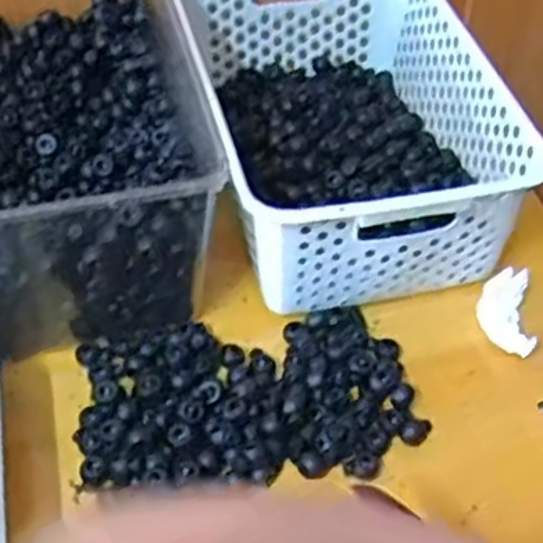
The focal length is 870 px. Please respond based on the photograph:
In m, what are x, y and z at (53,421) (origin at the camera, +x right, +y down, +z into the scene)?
(-0.140, 0.096, 0.562)

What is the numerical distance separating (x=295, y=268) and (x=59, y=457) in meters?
0.191

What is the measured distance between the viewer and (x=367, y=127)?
2.237 feet

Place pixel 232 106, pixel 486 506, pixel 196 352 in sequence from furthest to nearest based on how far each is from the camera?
pixel 232 106 > pixel 196 352 > pixel 486 506

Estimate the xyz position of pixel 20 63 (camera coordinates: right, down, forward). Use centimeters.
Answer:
(-19.2, -15.9, 68.9)

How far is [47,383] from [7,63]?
264 millimetres

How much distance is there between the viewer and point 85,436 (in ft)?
1.755

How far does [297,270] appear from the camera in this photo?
1.865 ft

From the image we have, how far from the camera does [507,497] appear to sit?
1.712 feet

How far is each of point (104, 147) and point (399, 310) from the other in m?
0.243

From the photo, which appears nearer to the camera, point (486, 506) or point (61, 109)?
point (486, 506)

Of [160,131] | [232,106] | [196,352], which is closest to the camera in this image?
[196,352]

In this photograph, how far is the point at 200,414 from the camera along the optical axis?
535 mm

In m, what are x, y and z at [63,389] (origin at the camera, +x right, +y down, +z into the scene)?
(-0.136, 0.077, 0.572)

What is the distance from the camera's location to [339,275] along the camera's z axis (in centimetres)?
57.8

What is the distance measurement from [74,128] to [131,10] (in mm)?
100

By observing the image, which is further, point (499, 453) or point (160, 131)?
point (160, 131)

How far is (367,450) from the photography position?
52.9 cm

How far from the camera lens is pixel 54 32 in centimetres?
70.3

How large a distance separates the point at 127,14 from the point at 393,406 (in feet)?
1.199

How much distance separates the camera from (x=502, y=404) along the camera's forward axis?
1.840 ft

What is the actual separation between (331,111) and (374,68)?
0.114 meters
